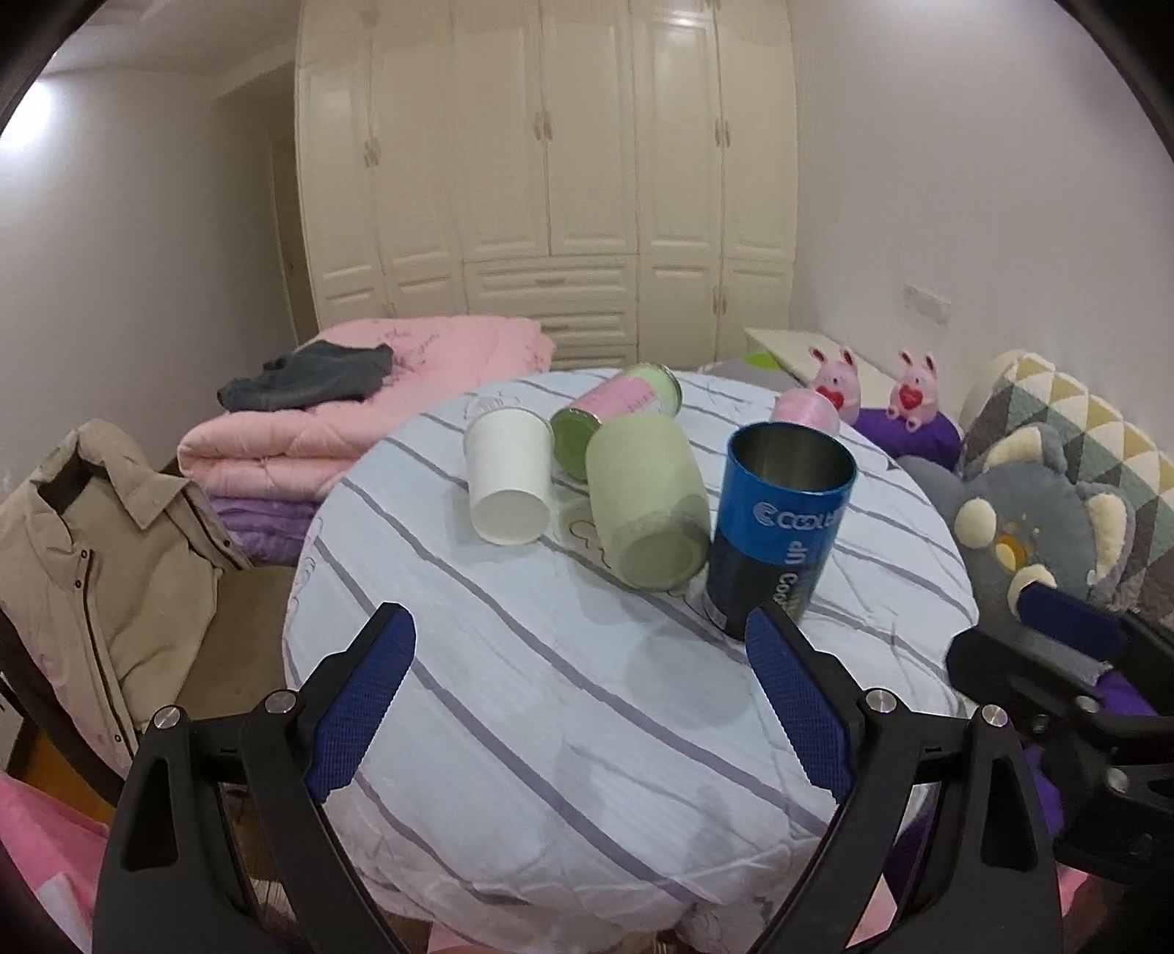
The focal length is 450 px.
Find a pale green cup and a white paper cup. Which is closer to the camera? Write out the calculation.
Pale green cup: pixel (650, 505), depth ≈ 24.2 cm
White paper cup: pixel (507, 442), depth ≈ 30.9 cm
Depths: 24.2 < 30.9
Answer: pale green cup
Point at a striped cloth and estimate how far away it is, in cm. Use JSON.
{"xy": [580, 770], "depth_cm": 16.9}
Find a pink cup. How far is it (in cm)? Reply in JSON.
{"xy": [800, 405], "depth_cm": 35.3}
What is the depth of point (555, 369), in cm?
211.6
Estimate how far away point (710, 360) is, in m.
2.106
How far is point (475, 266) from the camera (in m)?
1.837
